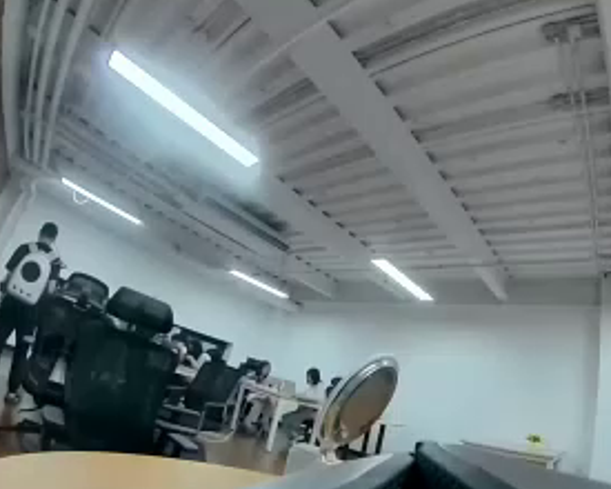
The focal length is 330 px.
Could you estimate how far pixel column 541, row 363 is from the camera? Tell me briefly. -> Close to 313cm.
How far is pixel column 576, row 181 from me, looking through this camera? Tell me briefly. -> About 207cm.
Is distance camera to the raised lid @ column 361, row 401 smaller than 59cm? -> yep
